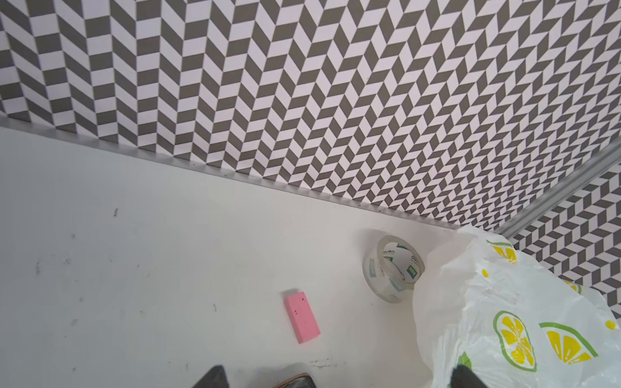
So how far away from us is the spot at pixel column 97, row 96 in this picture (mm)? 402 millimetres
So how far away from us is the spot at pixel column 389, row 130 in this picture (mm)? 507 millimetres
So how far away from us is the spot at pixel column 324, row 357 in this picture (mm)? 375 millimetres
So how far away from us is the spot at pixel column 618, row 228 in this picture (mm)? 581 millimetres
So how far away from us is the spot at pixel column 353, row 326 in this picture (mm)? 425 millimetres
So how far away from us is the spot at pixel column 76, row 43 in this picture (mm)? 359 millimetres
